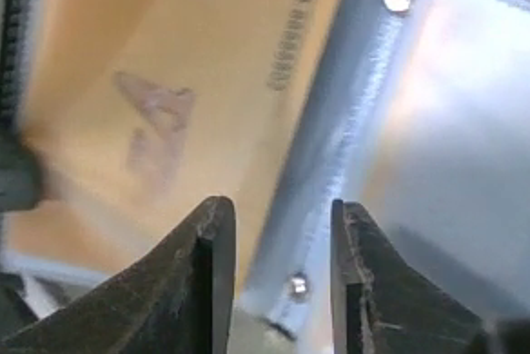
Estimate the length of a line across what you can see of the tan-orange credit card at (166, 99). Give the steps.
Actual span ~ 5.5 cm
Endpoints: (30, 61), (292, 134)
Apparent span = sqrt((292 - 30)**2 + (134 - 61)**2) = 272 px
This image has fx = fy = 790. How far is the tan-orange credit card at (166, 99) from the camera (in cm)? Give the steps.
Distance from the camera = focal length * actual span / apparent span = 790 * 5.5 / 272 = 16.0 cm
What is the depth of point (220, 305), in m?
0.126
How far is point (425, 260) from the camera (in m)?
0.157
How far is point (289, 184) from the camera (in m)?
0.171
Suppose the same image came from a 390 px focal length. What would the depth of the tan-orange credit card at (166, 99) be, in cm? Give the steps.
Distance from the camera = focal length * actual span / apparent span = 390 * 5.5 / 272 = 7.9 cm
